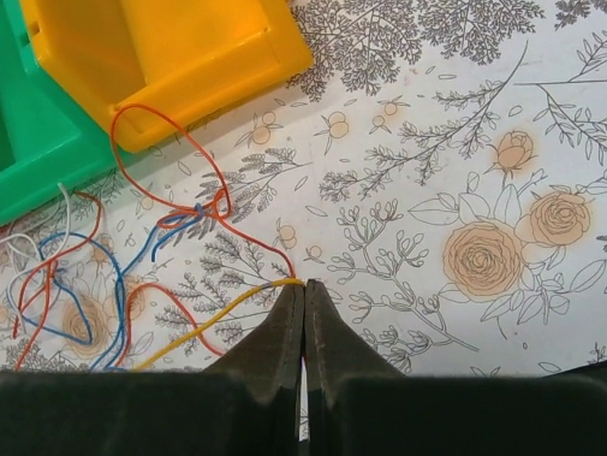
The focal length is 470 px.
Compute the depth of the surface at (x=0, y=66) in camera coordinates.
34.6 cm
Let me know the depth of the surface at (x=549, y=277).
22.8 cm
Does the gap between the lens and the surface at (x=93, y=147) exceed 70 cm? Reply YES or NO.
NO
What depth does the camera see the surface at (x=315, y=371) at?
8.1 cm
